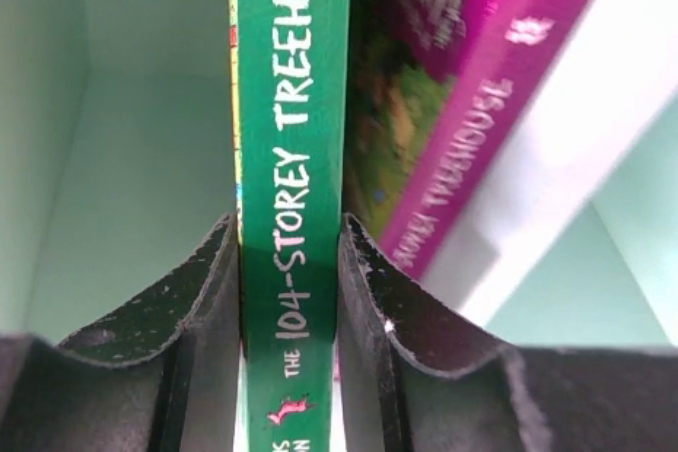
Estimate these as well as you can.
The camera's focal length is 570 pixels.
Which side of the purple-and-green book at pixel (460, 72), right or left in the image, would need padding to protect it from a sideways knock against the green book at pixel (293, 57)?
left
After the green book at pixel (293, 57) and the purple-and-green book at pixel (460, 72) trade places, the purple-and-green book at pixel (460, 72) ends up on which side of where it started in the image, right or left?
left
